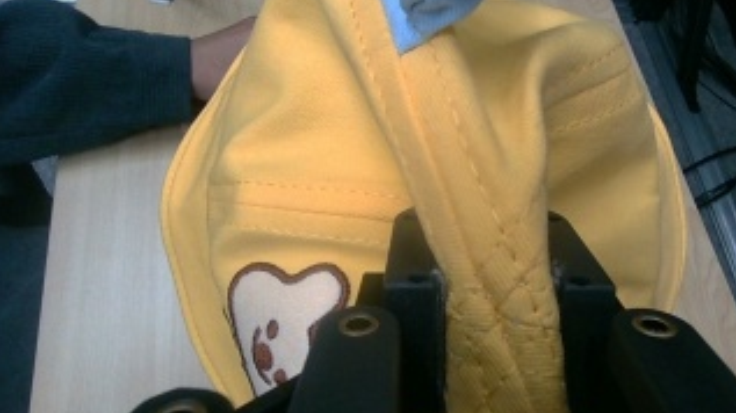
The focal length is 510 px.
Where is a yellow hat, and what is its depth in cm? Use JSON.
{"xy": [400, 128], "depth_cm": 8.6}
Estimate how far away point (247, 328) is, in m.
0.119
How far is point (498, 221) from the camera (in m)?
0.084
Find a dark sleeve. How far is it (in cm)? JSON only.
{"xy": [56, 82], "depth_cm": 38.1}
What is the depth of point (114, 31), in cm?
41.2
